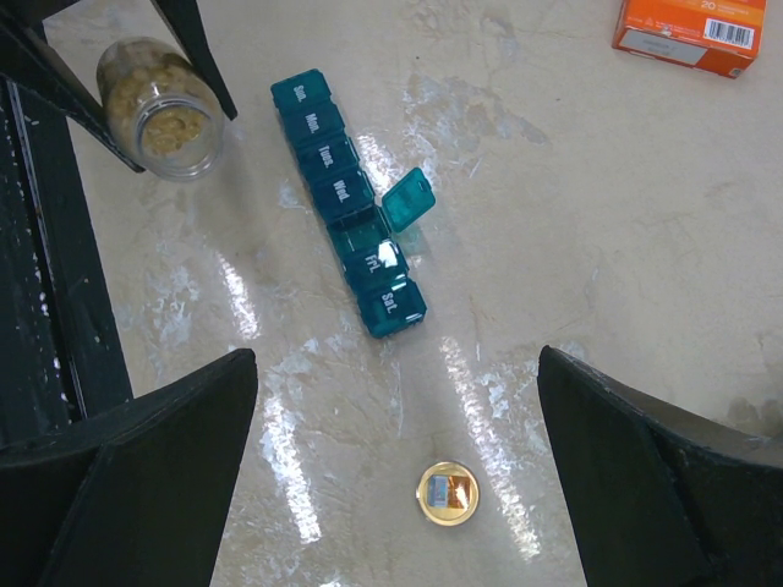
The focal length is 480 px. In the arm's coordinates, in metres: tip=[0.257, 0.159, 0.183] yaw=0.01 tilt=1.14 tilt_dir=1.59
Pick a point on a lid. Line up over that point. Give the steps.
Lid: at (406, 202)
Spot straight below the gripper: (400, 398)
Gap right in the image ≈ 0.003 m
Gap up in the image ≈ 0.121 m
Image right, in the arm's axes = (cos(yaw), sin(yaw)) = (cos(0.01), sin(0.01)) = (1.000, 0.010)
Image up, in the arm's axes = (-sin(yaw), cos(yaw)) = (-0.010, 1.000)
Move = gap right × image right + gap up × image up = 0.003 × (1.000, 0.010) + 0.121 × (-0.010, 1.000) = (0.002, 0.121) m
Goal = tip + move = (0.257, 0.159) + (0.002, 0.121) = (0.259, 0.280) m
Length of the move = √(0.002² + 0.121²) = 0.121 m
Lined up before moving (within 0.02 m)? 0.121 ≥ 0.02, so no
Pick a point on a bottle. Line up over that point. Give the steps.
Bottle: at (164, 115)
Spot straight below the gripper: (400, 398)
Gap right in the image ≈ -0.106 m
Gap up in the image ≈ 0.114 m
Image right, in the arm's axes = (cos(yaw), sin(yaw)) = (cos(0.01), sin(0.01)) = (1.000, 0.010)
Image up, in the arm's axes = (-sin(yaw), cos(yaw)) = (-0.010, 1.000)
Move = gap right × image right + gap up × image up = -0.106 × (1.000, 0.010) + 0.114 × (-0.010, 1.000) = (-0.107, 0.113) m
Goal = tip + move = (0.257, 0.159) + (-0.107, 0.113) = (0.150, 0.272) m
Length of the move = √((-0.107)² + 0.113²) = 0.156 m
Lined up before moving (within 0.02 m)? 0.156 ≥ 0.02, so no
